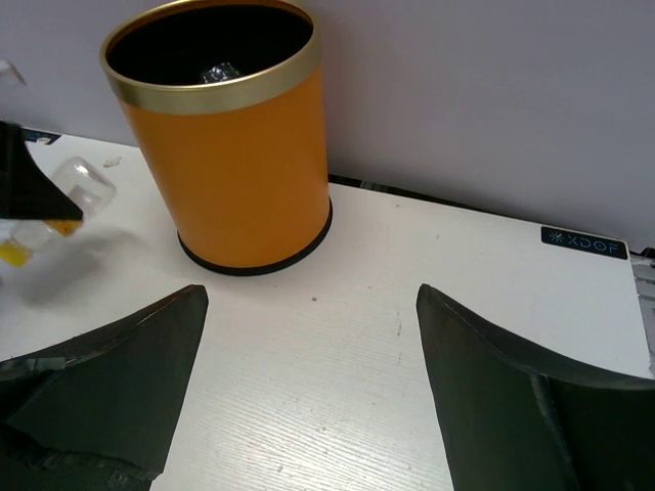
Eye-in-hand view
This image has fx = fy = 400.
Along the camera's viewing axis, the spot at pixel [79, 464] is 7.6 centimetres out.
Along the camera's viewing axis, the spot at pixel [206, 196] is 43.8 centimetres out.
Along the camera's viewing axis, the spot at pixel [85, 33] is 59.9 centimetres out.
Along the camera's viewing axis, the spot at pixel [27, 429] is 6.2 centimetres out.
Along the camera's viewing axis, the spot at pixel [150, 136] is 39.6 centimetres out.
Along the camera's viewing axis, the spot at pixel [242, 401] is 42.9 centimetres out.
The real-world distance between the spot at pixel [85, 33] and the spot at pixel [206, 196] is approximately 39.2 centimetres.
